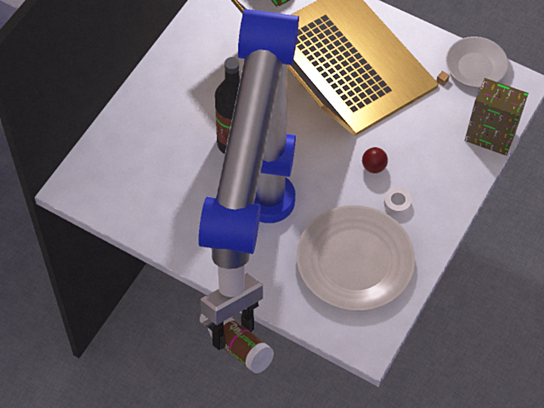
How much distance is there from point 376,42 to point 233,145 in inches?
36.20

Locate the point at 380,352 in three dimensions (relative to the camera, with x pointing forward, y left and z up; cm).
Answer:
(265.3, -22.2, -30.4)

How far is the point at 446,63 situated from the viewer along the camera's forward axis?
9.798 ft

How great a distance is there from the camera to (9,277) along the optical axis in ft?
12.152

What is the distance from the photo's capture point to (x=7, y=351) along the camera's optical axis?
11.780 ft

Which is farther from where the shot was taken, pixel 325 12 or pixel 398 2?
pixel 398 2

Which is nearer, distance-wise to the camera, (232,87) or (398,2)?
(232,87)

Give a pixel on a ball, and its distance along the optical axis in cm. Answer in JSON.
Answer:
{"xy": [375, 160], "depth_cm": 282.0}

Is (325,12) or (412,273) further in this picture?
(325,12)

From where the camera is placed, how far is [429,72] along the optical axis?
118.22 inches

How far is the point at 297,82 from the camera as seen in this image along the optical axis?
298.4 centimetres

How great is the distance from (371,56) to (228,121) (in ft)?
1.446

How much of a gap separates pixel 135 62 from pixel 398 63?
0.608 m

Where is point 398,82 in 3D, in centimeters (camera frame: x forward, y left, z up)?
(297.3, -29.0, 27.9)

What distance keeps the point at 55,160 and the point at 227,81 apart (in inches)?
17.45

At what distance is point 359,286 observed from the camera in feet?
8.934

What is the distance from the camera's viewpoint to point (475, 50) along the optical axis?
3.028 m

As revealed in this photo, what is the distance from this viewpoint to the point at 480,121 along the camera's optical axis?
9.261ft
